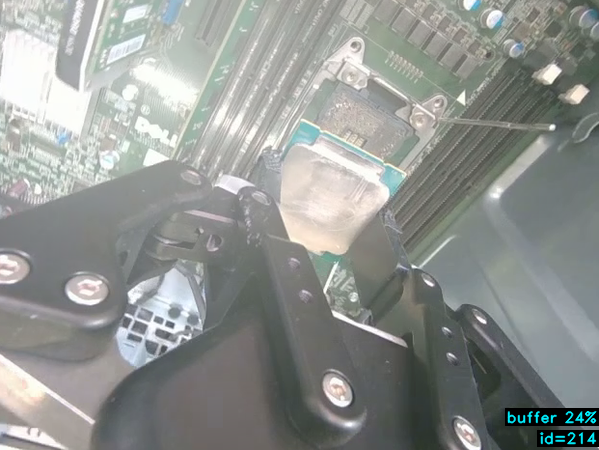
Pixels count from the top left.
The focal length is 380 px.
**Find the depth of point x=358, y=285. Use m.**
0.141

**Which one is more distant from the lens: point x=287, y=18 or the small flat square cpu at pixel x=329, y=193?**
point x=287, y=18

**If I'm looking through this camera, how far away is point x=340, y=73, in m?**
0.196

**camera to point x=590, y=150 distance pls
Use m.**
0.192

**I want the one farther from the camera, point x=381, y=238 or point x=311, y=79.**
point x=311, y=79

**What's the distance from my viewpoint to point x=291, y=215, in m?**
0.146

